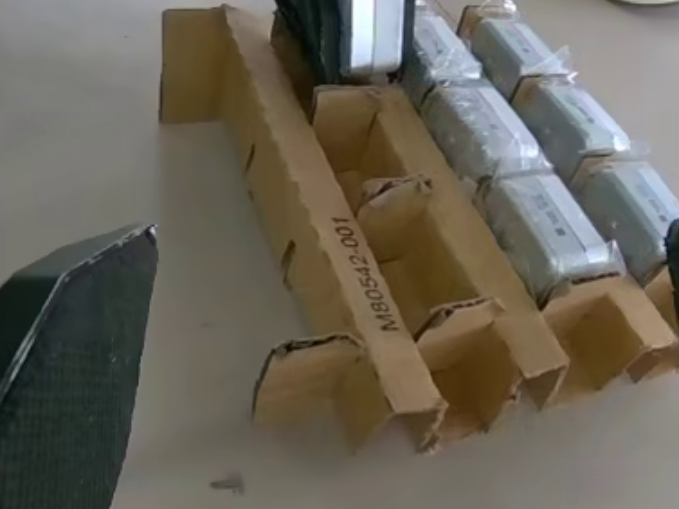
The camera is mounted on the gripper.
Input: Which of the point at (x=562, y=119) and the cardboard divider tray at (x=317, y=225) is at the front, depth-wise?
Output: cardboard divider tray at (x=317, y=225)
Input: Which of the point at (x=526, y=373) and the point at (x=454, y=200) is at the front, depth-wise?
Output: point at (x=526, y=373)
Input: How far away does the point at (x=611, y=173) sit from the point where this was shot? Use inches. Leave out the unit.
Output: 10.0
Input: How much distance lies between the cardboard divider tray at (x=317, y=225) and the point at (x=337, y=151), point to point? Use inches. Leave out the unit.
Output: 2.1
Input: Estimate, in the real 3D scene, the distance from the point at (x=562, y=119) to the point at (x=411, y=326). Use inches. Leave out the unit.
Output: 4.0
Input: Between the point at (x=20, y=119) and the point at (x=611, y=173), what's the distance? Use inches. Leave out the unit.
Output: 8.5
